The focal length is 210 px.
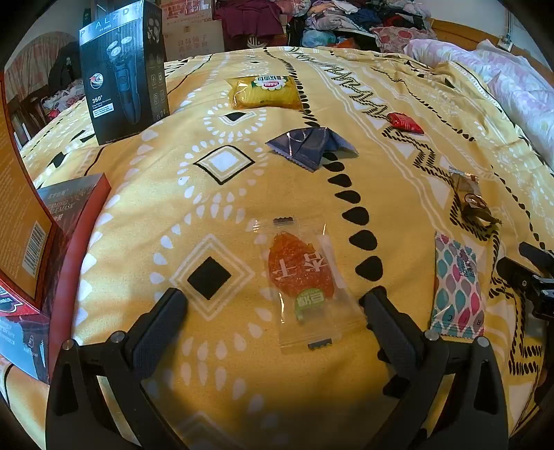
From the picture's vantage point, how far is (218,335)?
0.279ft

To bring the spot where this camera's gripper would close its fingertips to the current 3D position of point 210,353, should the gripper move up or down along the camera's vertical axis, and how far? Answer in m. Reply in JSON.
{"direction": "down", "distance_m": 0.020}

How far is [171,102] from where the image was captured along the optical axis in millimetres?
269

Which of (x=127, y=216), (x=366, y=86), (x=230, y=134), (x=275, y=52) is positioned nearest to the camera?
(x=127, y=216)

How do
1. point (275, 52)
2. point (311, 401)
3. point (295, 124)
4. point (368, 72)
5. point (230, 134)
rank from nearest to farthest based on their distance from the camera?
point (311, 401) → point (230, 134) → point (295, 124) → point (368, 72) → point (275, 52)

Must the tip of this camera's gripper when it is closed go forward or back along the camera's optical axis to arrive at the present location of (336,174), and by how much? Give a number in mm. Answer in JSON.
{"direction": "forward", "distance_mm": 27}

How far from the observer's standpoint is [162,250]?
0.110m

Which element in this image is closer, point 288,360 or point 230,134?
point 288,360

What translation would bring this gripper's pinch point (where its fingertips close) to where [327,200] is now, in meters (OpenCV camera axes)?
(0.035, -0.054, 0.009)

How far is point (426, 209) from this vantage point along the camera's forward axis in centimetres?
13.8

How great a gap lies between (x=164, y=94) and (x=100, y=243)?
23.1 cm

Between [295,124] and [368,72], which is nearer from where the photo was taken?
[295,124]

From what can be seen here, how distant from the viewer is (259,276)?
10.4 cm

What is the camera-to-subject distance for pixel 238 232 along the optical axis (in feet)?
0.394

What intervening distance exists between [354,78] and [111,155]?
21.26 inches

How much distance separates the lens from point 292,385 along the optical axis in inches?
2.86

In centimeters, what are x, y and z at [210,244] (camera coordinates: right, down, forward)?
(-3.7, 0.8, 11.4)

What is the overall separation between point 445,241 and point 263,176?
144 mm

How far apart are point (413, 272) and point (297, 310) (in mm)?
74

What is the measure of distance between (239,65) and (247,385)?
644 millimetres

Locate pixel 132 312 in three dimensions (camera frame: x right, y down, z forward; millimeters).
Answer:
(-75, 43, 87)

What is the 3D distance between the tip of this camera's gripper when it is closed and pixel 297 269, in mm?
30

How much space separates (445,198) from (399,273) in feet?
0.350

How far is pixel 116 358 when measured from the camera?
0.160 ft

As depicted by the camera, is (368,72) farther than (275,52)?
No

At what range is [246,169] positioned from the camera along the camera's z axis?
0.156m

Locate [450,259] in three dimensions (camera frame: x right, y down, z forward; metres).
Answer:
(0.119, 0.020, 0.108)
